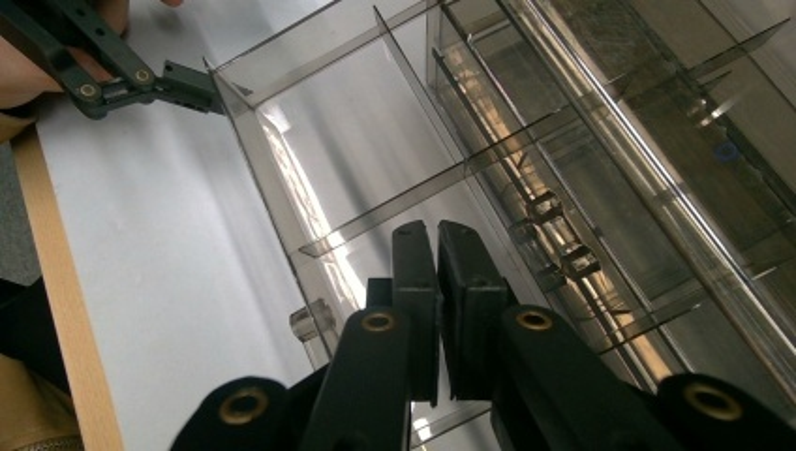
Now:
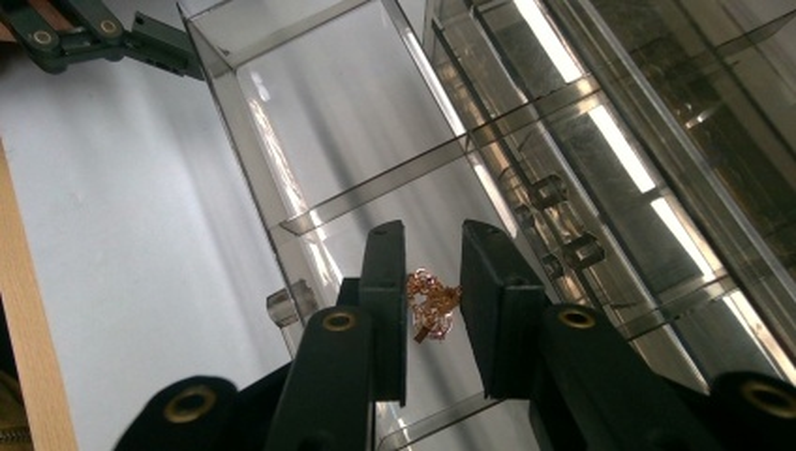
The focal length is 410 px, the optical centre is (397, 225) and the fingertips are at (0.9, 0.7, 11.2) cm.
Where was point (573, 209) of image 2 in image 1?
[571, 222]
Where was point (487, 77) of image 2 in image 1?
[485, 99]
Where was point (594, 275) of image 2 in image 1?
[593, 283]
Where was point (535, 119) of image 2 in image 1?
[531, 140]
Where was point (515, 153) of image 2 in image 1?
[515, 171]
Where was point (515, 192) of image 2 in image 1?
[518, 205]
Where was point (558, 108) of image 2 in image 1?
[555, 128]
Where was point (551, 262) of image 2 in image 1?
[553, 272]
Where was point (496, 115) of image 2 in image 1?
[497, 137]
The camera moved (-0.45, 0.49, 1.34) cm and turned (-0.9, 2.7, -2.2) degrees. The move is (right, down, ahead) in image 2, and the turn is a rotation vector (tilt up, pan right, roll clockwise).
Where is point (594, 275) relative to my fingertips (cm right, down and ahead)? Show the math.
Match in image 1: (593, 283)
Lens distortion: small
With the camera's turn undone = (593, 283) rotated by (0.9, -2.7, 2.2) degrees = (567, 282)
Shift in x = 567 − 594 = -27 px
Pixels from centre = 567 − 397 = 170 px
Depth = (focal length × move right − pixels from centre × move ahead) / shift = (410 × (-0.45) − 170 × 1.34) / (-27) = (-184.5 − 227.8) / (-27) = -412.3 / (-27) = 15.3 cm
Right of the camera = (x − centre x) × depth / focal length = (594 − 397) × 15.3 / 410 = 7.4 cm
Down from the camera = (y − centre y) × depth / focal length = (275 − 225) × 15.3 / 410 = 1.9 cm
From the fingertips = (right, down, depth) − fingertips = (7.4, 1.9, 15.3) − (0.9, 0.7, 11.2) = (6.5, 1.2, 4.1) cm
If I closed now, would that point be between the fingertips? no
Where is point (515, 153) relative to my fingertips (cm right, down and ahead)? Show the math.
Match in image 1: (515, 171)
Lens distortion: small
With the camera's turn undone = (515, 171) rotated by (0.9, -2.7, 2.2) degrees = (497, 169)
Shift in x = 497 − 515 = -18 px
Pixels from centre = 497 − 397 = 100 px
Depth = (focal length × move right − pixels from centre × move ahead) / shift = (410 × (-0.45) − 100 × 1.34) / (-18) = (-184.5 − 134) / (-18) = -318.5 / (-18) = 17.7 cm
Right of the camera = (x − centre x) × depth / focal length = (515 − 397) × 17.7 / 410 = 5.1 cm
Down from the camera = (y − centre y) × depth / focal length = (153 − 225) × 17.7 / 410 = -3.1 cm
From the fingertips = (right, down, depth) − fingertips = (5.1, -3.1, 17.7) − (0.9, 0.7, 11.2) = (4.2, -3.8, 6.5) cm
If I closed now, would that point be between the fingertips? no
